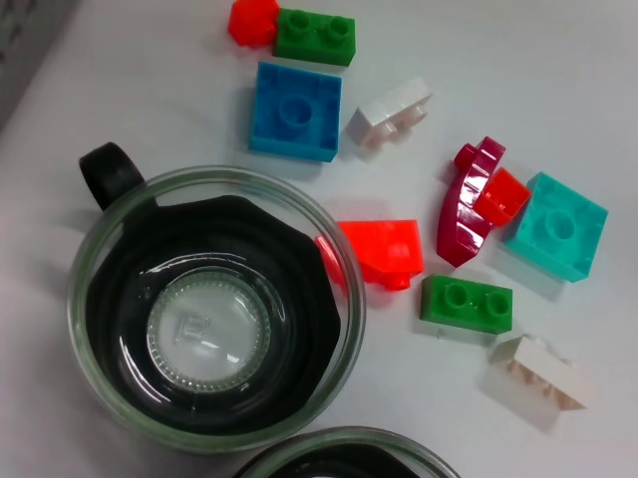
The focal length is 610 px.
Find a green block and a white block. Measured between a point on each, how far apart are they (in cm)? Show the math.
Green block: at (311, 37), depth ~ 23.7 cm
White block: at (375, 121), depth ~ 22.5 cm
Offset across the image ~ 4.2 cm
Depth offset = 23.7 - 22.5 = 1.2 cm
Total distance = sqrt(offset across the image**2 + depth offset**2) = sqrt(4.2**2 + 1.2**2) = 4.4 cm
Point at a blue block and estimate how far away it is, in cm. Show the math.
Position in the image: (297, 102)
Opposite edges: (290, 155), (303, 70)
Span in pixels = sqrt((303 - 290)**2 + (155 - 70)**2) = 86 px
True span ~ 3.3 cm
Distance from the camera = focal length * true span / span in pixels = 610 * 3.3 / 86 = 23.4 cm
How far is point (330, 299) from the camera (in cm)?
19.5
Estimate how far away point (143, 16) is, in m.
0.232
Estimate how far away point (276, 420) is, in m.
0.182
